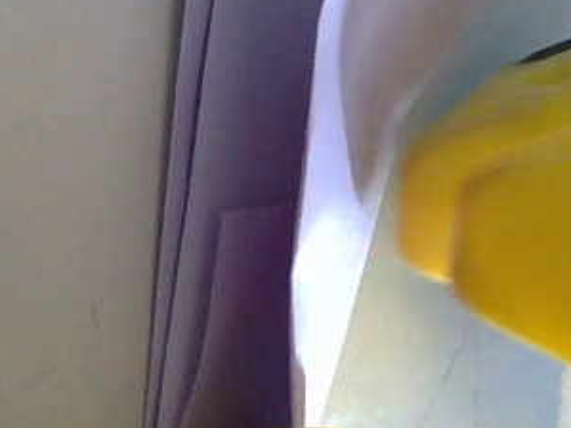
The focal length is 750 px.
Can the camera see the pale lilac paper right now? Answer yes or no.
yes
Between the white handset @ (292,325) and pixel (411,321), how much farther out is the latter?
I don't see a white handset.
